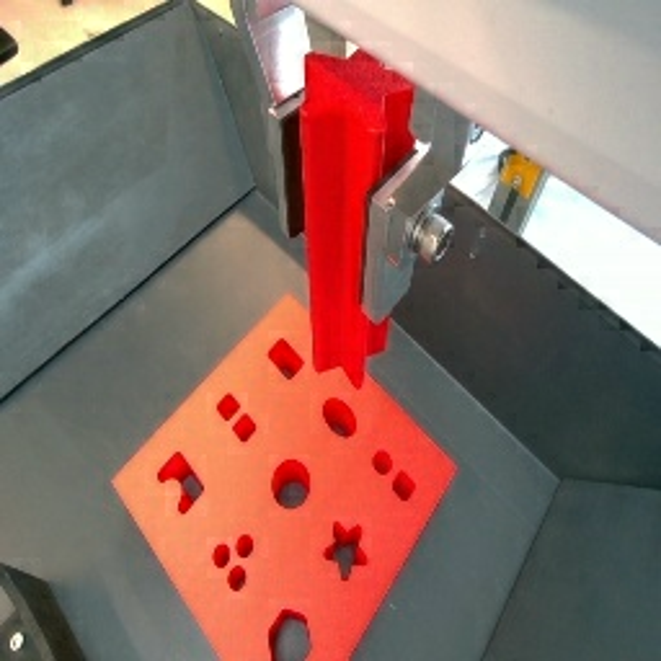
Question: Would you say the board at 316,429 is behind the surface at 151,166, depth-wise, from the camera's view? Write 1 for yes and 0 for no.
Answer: 0

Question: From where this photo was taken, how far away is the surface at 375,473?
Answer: 38 cm.

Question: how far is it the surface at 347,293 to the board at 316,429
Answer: 25 cm.

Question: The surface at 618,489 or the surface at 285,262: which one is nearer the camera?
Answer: The surface at 618,489.

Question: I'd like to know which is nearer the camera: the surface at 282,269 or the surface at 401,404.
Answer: The surface at 401,404.

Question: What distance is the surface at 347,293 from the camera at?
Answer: 16 cm.

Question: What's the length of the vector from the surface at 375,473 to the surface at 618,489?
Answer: 24 cm.

